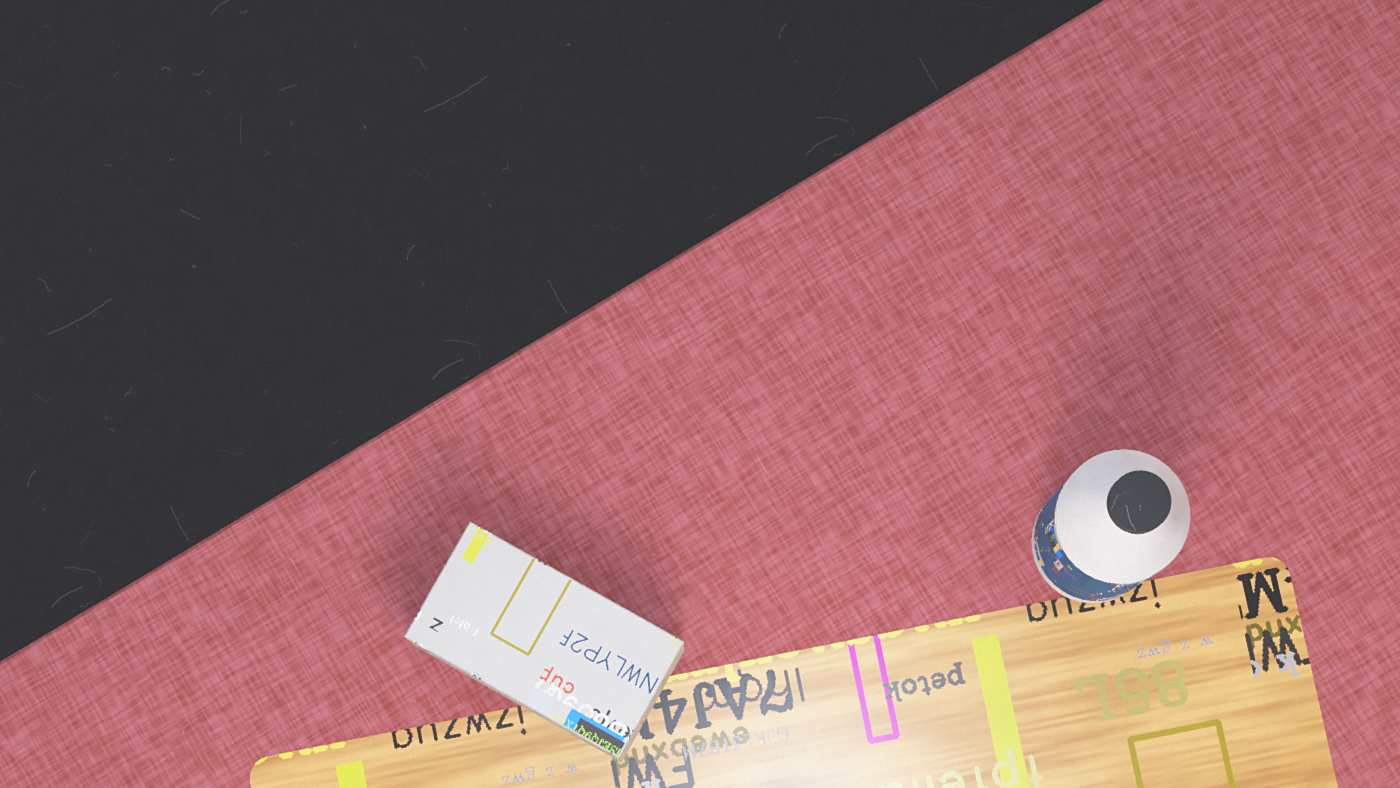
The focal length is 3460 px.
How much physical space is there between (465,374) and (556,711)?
108.1cm

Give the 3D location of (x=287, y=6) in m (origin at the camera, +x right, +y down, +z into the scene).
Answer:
(-0.345, -0.324, 2.895)

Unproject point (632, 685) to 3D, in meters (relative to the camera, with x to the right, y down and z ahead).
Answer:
(-0.035, 0.151, 1.794)

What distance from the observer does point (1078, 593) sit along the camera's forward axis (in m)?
1.84

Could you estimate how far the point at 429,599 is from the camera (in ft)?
5.91

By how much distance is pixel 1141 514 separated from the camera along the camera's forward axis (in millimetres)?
1673

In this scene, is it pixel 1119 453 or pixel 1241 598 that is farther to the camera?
pixel 1241 598

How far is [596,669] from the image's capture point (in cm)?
179.6

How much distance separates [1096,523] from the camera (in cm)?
170.7

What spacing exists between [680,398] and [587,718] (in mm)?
199

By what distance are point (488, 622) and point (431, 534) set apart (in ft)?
0.32

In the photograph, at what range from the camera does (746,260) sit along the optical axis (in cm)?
190.1

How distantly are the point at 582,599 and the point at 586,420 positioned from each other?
12.8cm

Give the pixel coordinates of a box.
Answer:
[545,641]

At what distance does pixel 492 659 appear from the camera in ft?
5.89

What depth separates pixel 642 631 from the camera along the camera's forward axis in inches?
70.80

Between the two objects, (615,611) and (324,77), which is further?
(324,77)
